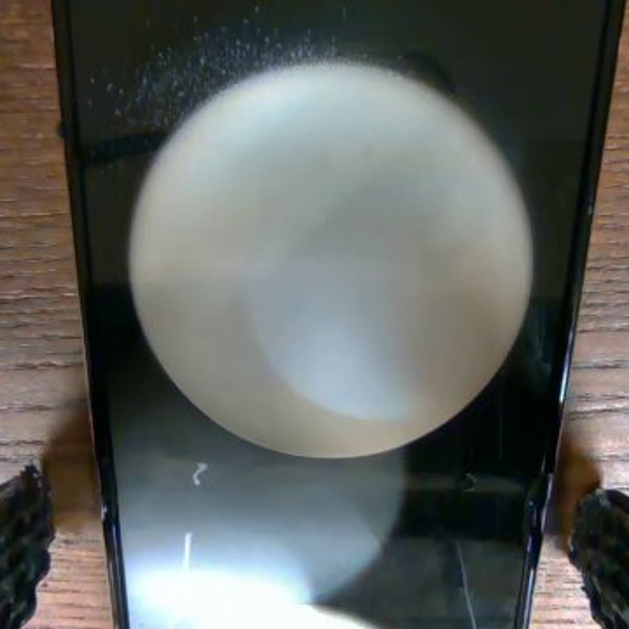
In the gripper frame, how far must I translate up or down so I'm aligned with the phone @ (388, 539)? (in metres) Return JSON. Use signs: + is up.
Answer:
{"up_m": -0.006}
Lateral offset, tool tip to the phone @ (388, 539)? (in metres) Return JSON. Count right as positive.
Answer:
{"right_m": 0.012}
